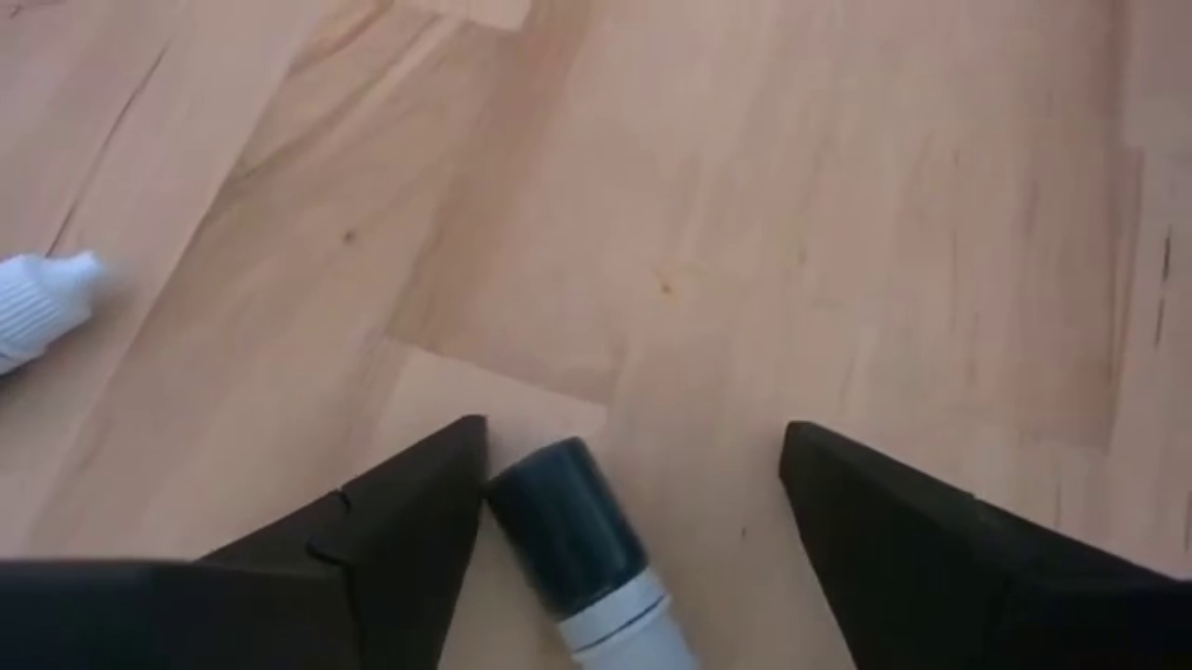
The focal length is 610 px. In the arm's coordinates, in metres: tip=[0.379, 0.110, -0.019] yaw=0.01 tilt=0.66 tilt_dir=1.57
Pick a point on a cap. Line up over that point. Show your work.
Cap: at (550, 479)
Going straight down, the gripper lands at: (649, 441)
Offset right in the picture ~ -0.017 m
Offset up in the picture ~ -0.008 m
Picture right, in the arm's axes = (cos(yaw), sin(yaw)) = (cos(0.01), sin(0.01)) = (1.000, 0.010)
Picture up, in the arm's axes = (-sin(yaw), cos(yaw)) = (-0.010, 1.000)
Move = offset right * picture right + offset up * picture up = -0.017 * (1.000, 0.010) + (-0.008) * (-0.010, 1.000) = (-0.017, -0.008) m
Target = tip + move = (0.379, 0.110) + (-0.017, -0.008) = (0.362, 0.102) m
Length of the move = sqrt((-0.017)**2 + (-0.008)**2) = 0.019 m
Lined up already (within 0.02 m)? 0.019 < 0.02, so yes
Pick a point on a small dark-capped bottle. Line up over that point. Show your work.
Small dark-capped bottle: at (567, 522)
Going straight down, the gripper lands at: (649, 441)
Offset right in the picture ~ -0.014 m
Offset up in the picture ~ -0.014 m
Picture right, in the arm's axes = (cos(yaw), sin(yaw)) = (cos(0.01), sin(0.01)) = (1.000, 0.010)
Picture up, in the arm's axes = (-sin(yaw), cos(yaw)) = (-0.010, 1.000)
Move = offset right * picture right + offset up * picture up = -0.014 * (1.000, 0.010) + (-0.014) * (-0.010, 1.000) = (-0.014, -0.014) m
Target = tip + move = (0.379, 0.110) + (-0.014, -0.014) = (0.365, 0.096) m
Length of the move = sqrt((-0.014)**2 + (-0.014)**2) = 0.01980 m
Lined up already (within 0.02 m)? 0.01980 < 0.02, so yes
